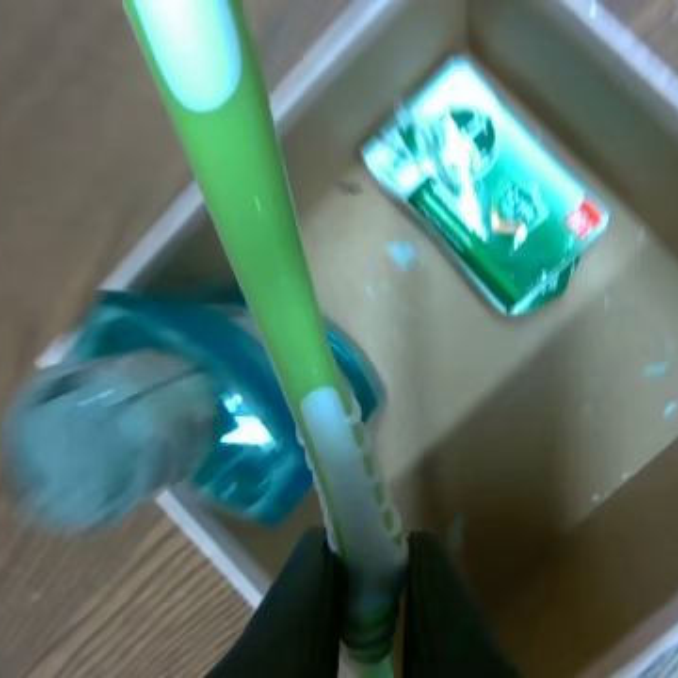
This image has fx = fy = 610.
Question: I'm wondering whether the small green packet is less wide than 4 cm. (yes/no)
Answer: No

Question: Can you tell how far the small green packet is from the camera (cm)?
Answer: 23.6 cm

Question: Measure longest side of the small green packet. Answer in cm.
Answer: 9.4 cm

